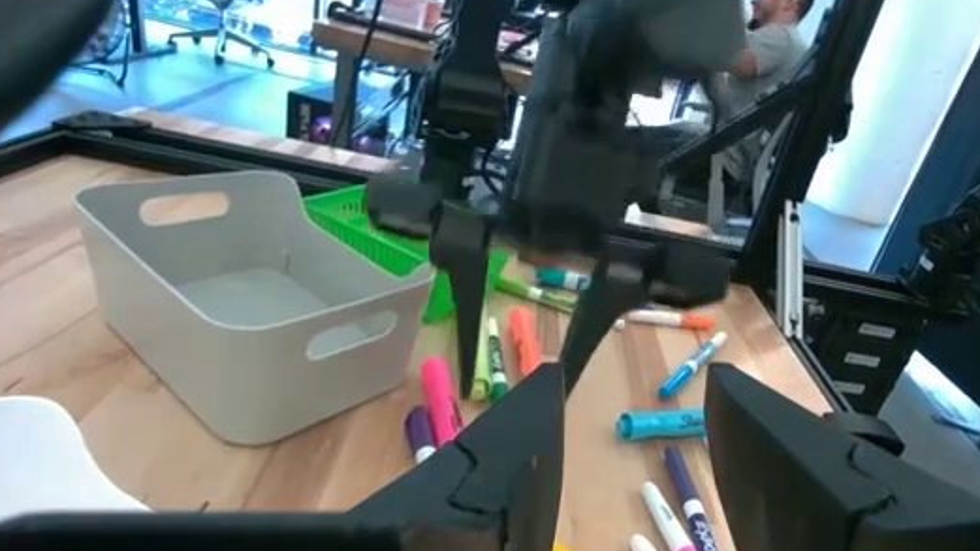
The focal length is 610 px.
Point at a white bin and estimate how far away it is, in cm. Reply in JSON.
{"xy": [288, 294], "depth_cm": 46.0}
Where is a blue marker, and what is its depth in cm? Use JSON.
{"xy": [678, 384], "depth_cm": 46.9}
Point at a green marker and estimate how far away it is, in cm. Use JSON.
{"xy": [493, 339], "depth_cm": 46.0}
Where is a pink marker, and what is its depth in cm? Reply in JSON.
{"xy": [435, 369], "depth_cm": 39.4}
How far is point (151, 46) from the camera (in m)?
3.85
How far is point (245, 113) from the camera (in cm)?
321.7
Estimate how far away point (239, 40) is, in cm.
389.7
